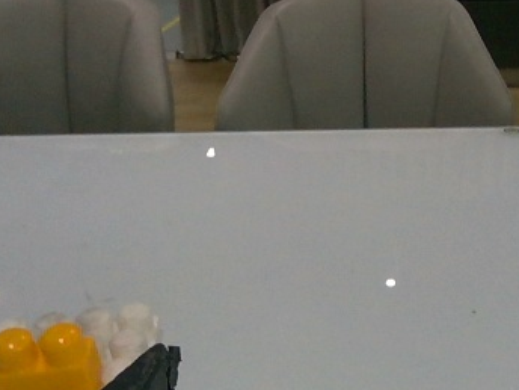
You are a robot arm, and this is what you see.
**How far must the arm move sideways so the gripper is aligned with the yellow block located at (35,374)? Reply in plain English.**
For the yellow block located at (35,374): 8.5 inches to the left.

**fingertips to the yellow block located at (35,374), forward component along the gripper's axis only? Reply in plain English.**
Around 8.3 inches to go.

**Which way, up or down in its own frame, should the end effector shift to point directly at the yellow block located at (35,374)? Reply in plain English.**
For pointing at the yellow block located at (35,374), the required vertical shift in the gripper's frame is down.

